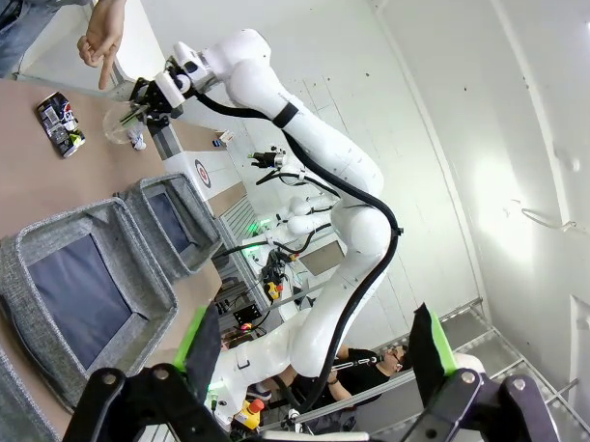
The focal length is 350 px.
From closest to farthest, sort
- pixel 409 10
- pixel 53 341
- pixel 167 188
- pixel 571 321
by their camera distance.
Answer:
pixel 53 341
pixel 167 188
pixel 571 321
pixel 409 10

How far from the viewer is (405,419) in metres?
2.79

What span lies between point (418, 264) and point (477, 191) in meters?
1.10

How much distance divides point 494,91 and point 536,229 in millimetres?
1044

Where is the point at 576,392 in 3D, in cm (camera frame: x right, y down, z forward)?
(232.3, 140.1, 194.9)

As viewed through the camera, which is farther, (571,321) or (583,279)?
(571,321)

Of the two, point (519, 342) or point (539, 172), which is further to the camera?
point (519, 342)

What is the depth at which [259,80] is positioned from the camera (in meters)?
0.66

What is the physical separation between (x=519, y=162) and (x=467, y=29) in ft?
3.31

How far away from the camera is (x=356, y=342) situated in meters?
3.75

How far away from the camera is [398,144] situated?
11.358ft

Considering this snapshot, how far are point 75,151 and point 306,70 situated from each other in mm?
3200

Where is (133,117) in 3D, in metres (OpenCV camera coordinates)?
(-0.351, -0.227, 0.688)

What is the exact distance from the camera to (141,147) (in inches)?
33.16

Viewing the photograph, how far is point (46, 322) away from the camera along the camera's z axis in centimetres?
28.6

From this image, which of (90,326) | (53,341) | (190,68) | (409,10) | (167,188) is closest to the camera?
(53,341)

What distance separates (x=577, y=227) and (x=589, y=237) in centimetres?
11.7

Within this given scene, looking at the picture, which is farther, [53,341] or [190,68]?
[190,68]

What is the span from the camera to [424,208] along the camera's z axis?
3.56 meters

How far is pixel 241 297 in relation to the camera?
2.14 meters

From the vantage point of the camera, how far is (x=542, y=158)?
1.83 meters

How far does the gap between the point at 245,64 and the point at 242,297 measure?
1694 millimetres

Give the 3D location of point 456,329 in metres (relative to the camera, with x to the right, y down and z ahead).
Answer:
(1.891, 1.269, 3.690)
